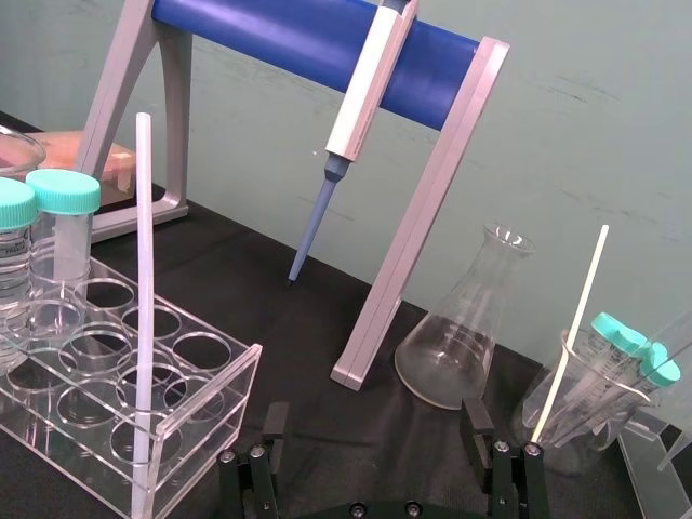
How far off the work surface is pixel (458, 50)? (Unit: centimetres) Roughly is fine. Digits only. 26
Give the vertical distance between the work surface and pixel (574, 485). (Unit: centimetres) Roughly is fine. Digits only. 0
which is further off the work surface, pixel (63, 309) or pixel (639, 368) pixel (639, 368)
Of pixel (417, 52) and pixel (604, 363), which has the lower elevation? pixel (604, 363)
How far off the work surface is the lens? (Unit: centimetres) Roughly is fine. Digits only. 23
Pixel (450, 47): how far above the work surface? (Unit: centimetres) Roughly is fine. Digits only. 26
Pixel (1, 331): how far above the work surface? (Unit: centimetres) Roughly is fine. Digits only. 7
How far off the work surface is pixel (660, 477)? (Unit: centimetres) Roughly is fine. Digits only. 0
